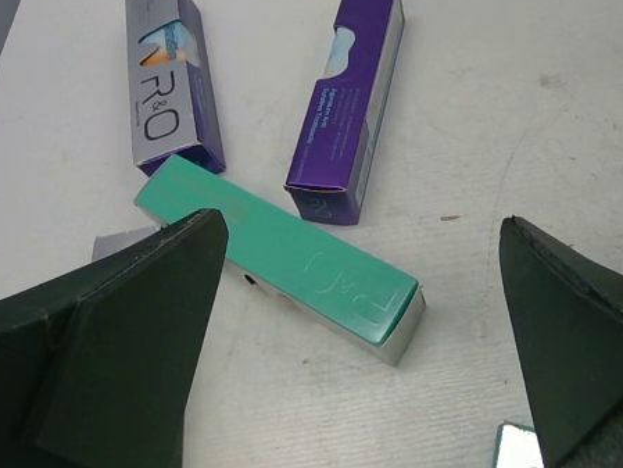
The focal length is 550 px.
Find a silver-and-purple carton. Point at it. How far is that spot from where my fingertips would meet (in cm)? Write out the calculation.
Where the fingertips would meet: pixel (360, 227), depth ≈ 14.9 cm
Silver-and-purple carton: pixel (169, 78), depth ≈ 40.3 cm
Forward = object depth - fingertip depth = 40.3 - 14.9 = 25.4 cm
Right of the fingertips ≈ -15.0 cm
Down from the fingertips ≈ -8.1 cm
Straight-line distance = √(forward² + right² + down²) = √(25.4² + (-15.0)² + (-8.1)²) = 30.6 cm
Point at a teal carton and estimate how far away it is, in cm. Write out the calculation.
Location: (368, 300)
Edge pixels: (262, 288), (301, 220)
Span in pixels = √((301 - 262)² + (288 - 220)²) = 78 px
Real span ≈ 4.2 cm
Depth = focal length · real span / span in pixels = 550 · 4.2 / 78 = 29.6 cm
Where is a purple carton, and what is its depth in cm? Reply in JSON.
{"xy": [328, 178], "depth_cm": 32.4}
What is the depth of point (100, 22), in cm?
52.0
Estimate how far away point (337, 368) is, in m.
0.312
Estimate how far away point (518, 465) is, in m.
0.236
